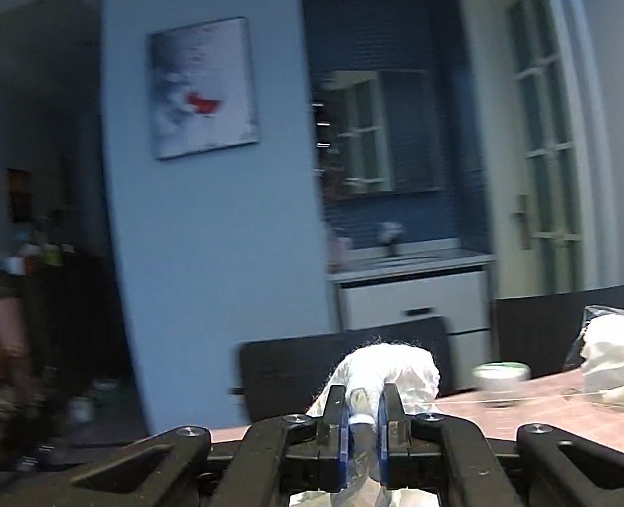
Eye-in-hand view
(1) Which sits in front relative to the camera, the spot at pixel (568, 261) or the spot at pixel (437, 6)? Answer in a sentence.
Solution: The spot at pixel (568, 261) is in front.
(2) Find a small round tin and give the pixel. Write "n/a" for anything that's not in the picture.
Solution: (501, 373)
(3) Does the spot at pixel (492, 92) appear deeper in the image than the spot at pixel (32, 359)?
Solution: No
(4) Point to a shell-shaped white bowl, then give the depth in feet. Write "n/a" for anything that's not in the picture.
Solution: n/a
